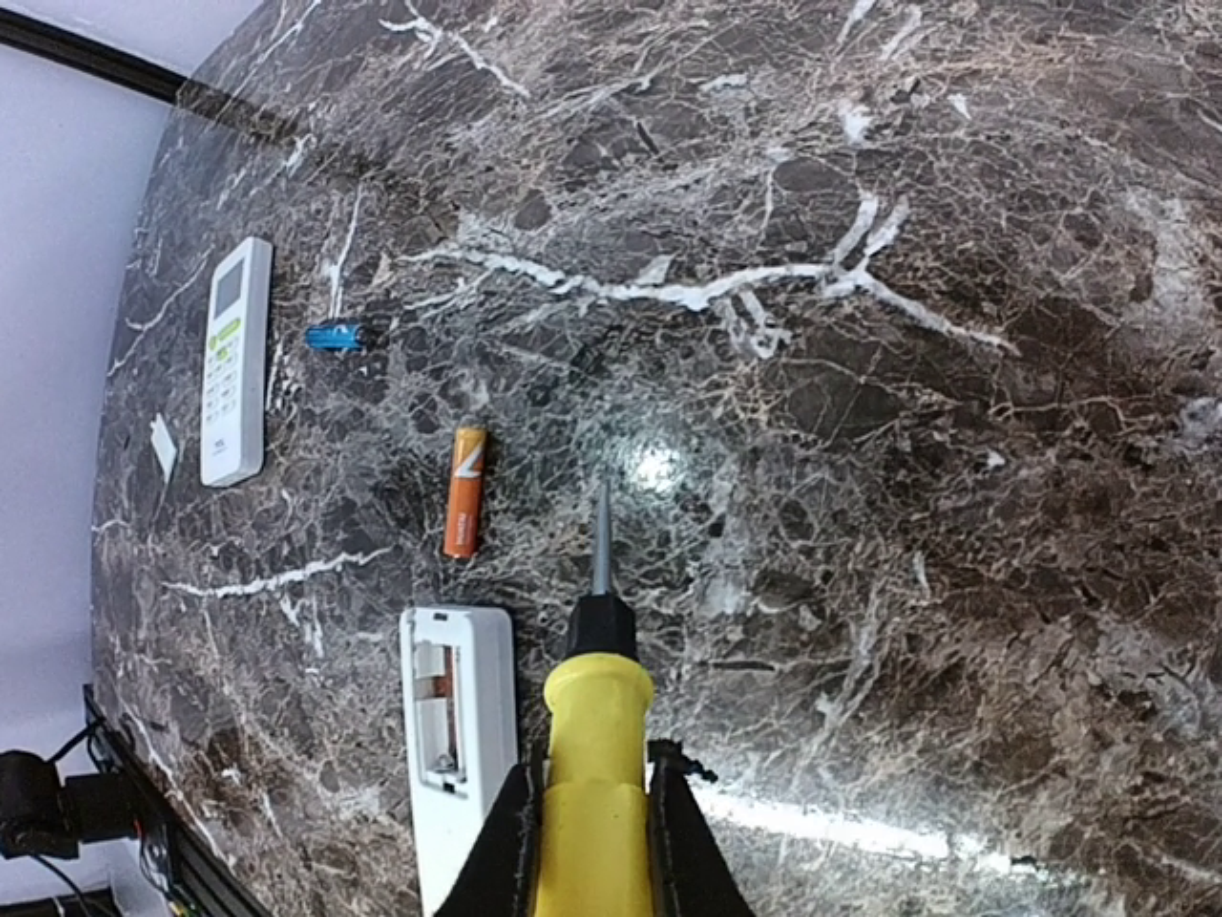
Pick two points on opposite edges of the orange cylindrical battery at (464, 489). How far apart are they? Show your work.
Physical size ≈ 4.3 cm
Endpoints: (458, 557), (471, 428)
Apparent size = √((471 − 458)² + (557 − 428)²) = 130 px
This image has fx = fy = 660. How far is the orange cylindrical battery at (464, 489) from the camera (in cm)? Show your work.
Distance from the camera = focal length × physical size ÷ apparent size = 660 × 4.3 ÷ 130 = 21.8 cm
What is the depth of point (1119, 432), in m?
0.115
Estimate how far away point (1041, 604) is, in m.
0.122
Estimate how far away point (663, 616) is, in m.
0.177
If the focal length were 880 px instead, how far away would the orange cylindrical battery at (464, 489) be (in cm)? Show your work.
Distance from the camera = focal length × physical size ÷ apparent size = 880 × 4.3 ÷ 130 = 29.1 cm
